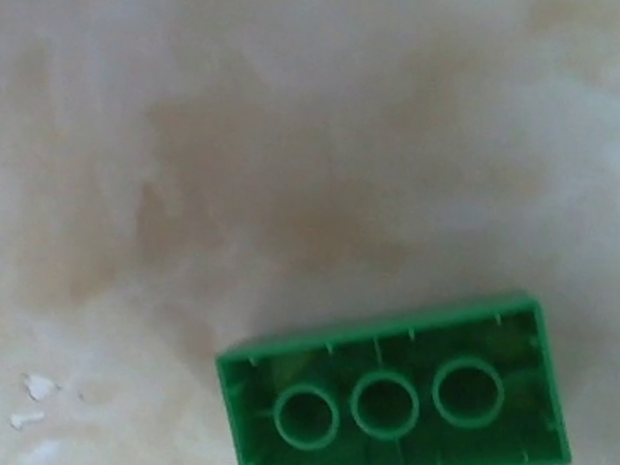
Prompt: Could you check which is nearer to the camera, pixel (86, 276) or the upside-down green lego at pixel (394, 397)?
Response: upside-down green lego at pixel (394, 397)

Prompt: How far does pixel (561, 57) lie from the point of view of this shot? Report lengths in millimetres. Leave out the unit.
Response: 144

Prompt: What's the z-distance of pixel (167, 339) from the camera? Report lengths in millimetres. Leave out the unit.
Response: 161

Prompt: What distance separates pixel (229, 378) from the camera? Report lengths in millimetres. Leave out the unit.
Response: 135

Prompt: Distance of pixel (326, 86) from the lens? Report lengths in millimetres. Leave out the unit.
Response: 153

